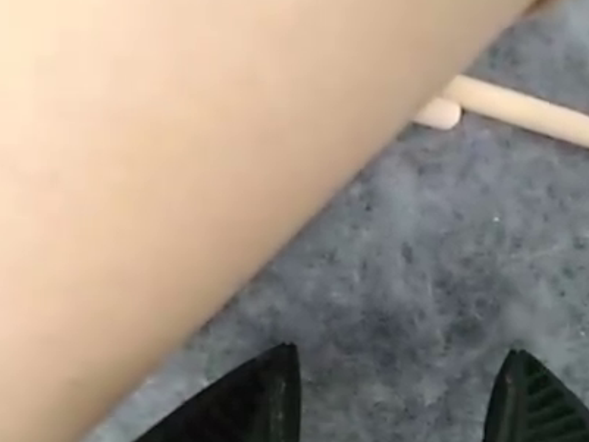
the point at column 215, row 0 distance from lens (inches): 2.4
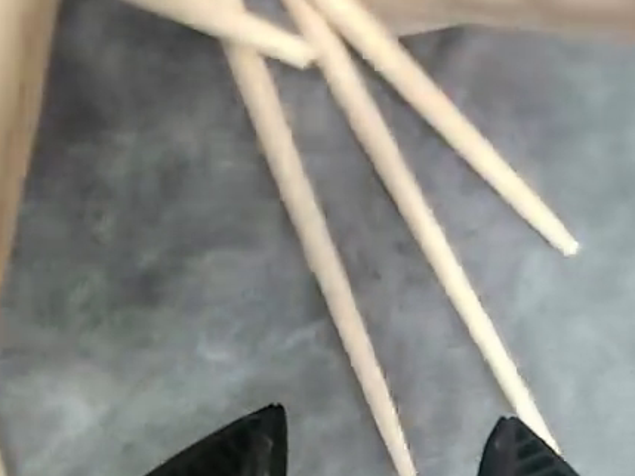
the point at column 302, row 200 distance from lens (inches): 5.3
